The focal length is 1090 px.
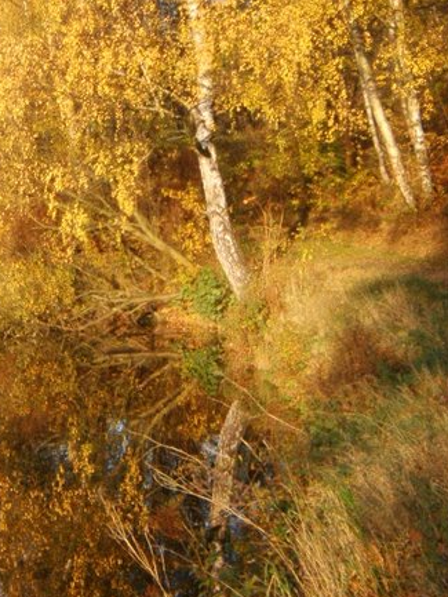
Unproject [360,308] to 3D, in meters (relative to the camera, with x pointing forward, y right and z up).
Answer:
(13.38, 1.65, -0.11)

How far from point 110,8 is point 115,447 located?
19.6 feet

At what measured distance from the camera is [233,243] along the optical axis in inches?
642

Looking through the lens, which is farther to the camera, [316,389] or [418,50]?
[418,50]

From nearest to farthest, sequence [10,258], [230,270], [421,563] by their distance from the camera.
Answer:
[421,563], [230,270], [10,258]

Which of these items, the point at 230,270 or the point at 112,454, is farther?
the point at 230,270

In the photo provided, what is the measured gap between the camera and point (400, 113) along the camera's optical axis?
2350 centimetres

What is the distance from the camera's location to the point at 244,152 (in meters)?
21.5

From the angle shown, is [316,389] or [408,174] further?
[408,174]

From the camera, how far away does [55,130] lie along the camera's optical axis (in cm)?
1601

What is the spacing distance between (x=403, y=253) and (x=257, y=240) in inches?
97.9

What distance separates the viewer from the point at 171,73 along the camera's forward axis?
48.9 feet

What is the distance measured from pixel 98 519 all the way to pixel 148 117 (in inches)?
272

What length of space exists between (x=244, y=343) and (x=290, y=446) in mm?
4814

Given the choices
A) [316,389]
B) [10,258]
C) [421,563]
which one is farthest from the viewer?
[10,258]

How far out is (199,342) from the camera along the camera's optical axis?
714 inches

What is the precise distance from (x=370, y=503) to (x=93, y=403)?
28.4ft

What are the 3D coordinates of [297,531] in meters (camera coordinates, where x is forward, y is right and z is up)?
(7.58, 0.50, -1.60)

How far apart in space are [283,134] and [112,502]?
8090 mm

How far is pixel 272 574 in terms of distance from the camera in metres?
7.48

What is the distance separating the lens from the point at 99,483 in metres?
12.1

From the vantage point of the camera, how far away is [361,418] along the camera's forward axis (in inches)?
392

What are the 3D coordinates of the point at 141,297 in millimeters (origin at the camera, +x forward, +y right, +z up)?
(18472, -1410, 26)
